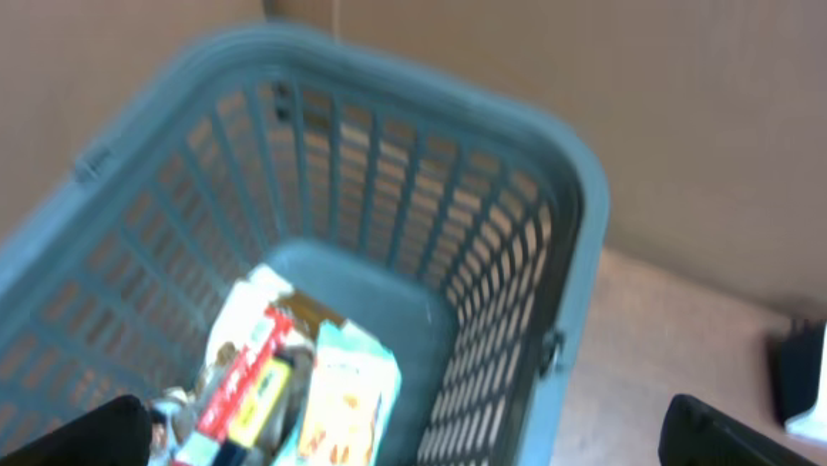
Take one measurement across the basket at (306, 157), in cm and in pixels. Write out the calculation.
True size ≈ 32.6 cm
Edge pixels: (4, 246), (590, 285)
Apparent size = sqrt((590 - 4)^2 + (285 - 246)^2) = 587 px
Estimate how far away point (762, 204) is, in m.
0.483
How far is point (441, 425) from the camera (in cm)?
39.1
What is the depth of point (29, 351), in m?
0.268
